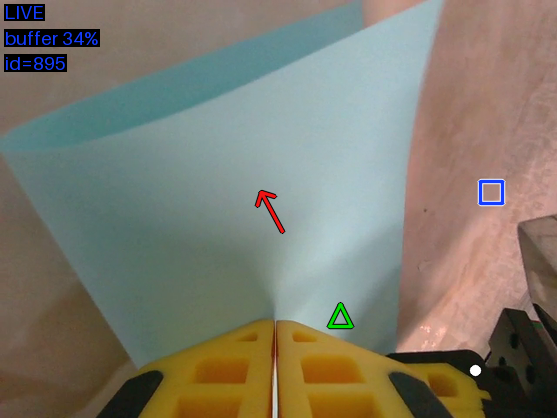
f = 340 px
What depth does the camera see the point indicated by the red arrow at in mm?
86
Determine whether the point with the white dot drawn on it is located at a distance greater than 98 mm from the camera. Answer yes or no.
Yes.
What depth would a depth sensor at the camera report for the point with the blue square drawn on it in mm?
226
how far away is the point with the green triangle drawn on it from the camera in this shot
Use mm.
130
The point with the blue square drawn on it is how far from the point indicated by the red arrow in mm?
204
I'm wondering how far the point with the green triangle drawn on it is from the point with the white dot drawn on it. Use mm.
58
